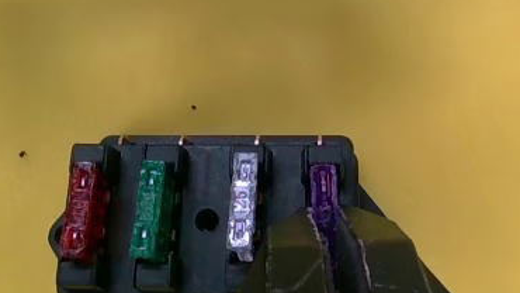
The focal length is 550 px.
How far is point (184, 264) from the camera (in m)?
0.126
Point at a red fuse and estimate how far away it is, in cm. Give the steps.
Pixel: (87, 190)
Endpoints: (78, 261), (93, 164)
Size in the image = √((93 - 78)² + (261 - 164)²) = 98 px
Physical size ≈ 2.2 cm
Distance from the camera = focal length · physical size / size in the image = 550 · 2.2 / 98 = 12.3 cm
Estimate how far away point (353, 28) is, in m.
0.165
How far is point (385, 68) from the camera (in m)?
0.161
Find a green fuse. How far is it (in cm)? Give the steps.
Pixel: (151, 235)
Endpoints: (147, 260), (160, 160)
Size in the image = √((160 - 147)² + (260 - 160)²) = 101 px
Physical size ≈ 2.2 cm
Distance from the camera = focal length · physical size / size in the image = 550 · 2.2 / 101 = 12.0 cm
